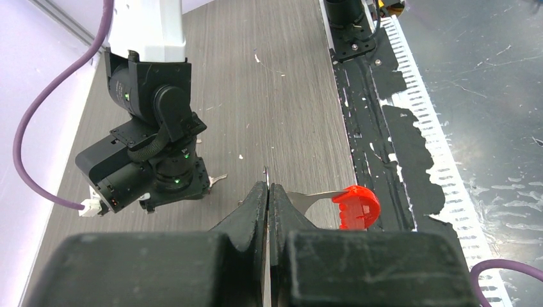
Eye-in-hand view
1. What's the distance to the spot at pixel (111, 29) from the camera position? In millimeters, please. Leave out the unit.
277
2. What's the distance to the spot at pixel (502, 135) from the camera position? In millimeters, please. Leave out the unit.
354
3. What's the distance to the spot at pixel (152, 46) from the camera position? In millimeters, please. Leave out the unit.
245
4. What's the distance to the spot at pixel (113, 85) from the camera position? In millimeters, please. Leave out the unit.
277
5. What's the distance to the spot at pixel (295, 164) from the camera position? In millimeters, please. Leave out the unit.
457
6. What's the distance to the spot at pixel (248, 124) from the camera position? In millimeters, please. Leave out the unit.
531
